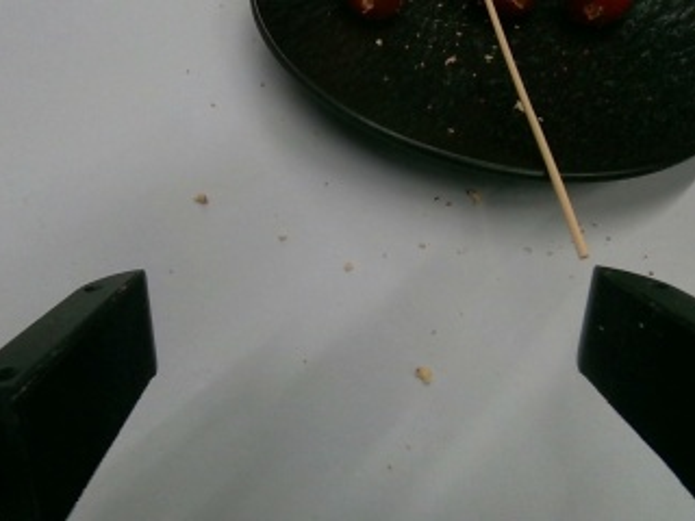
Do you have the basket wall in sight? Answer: no
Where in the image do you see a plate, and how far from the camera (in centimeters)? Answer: (639, 131), 17.8 centimetres
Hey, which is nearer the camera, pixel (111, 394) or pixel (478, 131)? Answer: Of pixel (111, 394) and pixel (478, 131), the one in front from the camera's view is pixel (111, 394).
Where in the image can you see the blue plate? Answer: The camera can't see the blue plate from here.
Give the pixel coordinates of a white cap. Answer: There isn't a white cap in this view.
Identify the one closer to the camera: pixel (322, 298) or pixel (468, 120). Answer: Measured from the camera, the closer of pixel (322, 298) and pixel (468, 120) is pixel (322, 298).
